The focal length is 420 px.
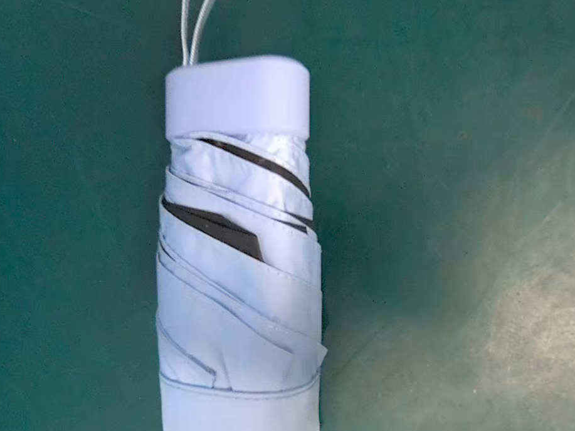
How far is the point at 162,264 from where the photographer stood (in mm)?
144

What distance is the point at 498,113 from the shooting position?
14.3 centimetres

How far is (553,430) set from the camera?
5.87 inches

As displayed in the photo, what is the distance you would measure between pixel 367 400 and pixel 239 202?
95mm

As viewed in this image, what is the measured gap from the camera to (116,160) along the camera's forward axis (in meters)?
0.19

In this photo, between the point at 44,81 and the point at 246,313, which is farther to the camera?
the point at 44,81

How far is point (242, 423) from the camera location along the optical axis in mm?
135

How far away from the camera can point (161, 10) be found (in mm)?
172

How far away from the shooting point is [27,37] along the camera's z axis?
191 mm

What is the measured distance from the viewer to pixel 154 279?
187mm

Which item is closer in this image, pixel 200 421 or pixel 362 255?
pixel 200 421

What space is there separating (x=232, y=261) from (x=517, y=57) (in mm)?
112

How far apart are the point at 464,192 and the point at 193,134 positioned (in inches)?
3.75

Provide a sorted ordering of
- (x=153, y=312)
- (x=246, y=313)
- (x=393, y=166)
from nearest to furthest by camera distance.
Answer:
(x=246, y=313)
(x=393, y=166)
(x=153, y=312)

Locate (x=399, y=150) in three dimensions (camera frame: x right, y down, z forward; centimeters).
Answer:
(4.0, -2.1, 15.3)

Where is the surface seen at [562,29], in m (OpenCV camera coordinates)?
(0.088, -0.055, 0.137)

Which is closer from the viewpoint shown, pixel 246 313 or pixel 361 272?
pixel 246 313

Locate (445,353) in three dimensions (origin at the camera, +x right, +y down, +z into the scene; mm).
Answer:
(60, 50, 157)

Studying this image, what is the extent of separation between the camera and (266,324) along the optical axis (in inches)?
5.17

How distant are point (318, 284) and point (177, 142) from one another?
65 millimetres

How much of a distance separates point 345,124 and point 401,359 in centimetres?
8.7

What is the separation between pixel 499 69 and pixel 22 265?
22.1cm

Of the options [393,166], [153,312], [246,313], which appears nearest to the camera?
[246,313]
